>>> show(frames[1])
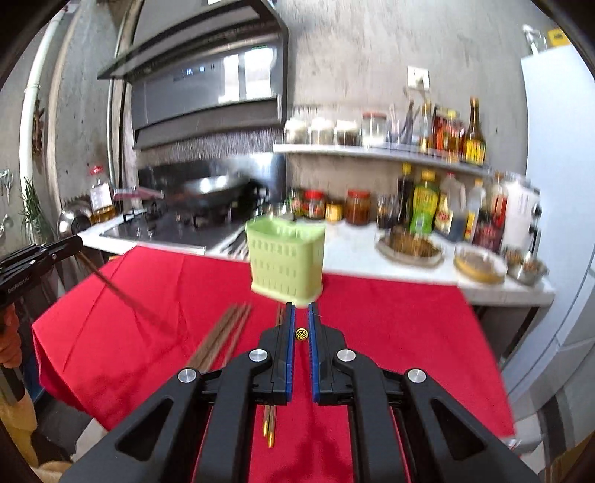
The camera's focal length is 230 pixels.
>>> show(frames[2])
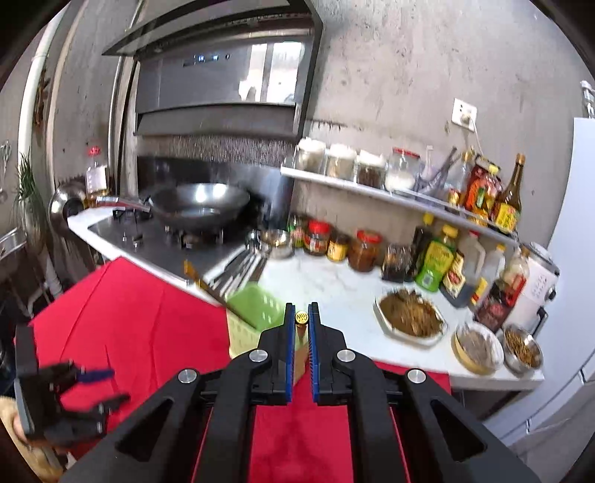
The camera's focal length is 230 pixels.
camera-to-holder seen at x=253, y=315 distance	0.408 m
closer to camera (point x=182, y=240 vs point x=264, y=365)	point x=264, y=365
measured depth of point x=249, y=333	0.328 m
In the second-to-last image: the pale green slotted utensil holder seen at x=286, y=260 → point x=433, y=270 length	0.411 m
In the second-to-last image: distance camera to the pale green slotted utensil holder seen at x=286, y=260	0.400 m
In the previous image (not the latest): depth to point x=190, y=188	0.908 m
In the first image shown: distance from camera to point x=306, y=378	0.282 m
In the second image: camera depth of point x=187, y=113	0.739 m
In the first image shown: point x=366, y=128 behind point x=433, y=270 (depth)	0.128 m
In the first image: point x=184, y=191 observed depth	0.881 m
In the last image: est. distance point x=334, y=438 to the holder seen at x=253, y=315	0.267 m
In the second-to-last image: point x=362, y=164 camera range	0.810 m
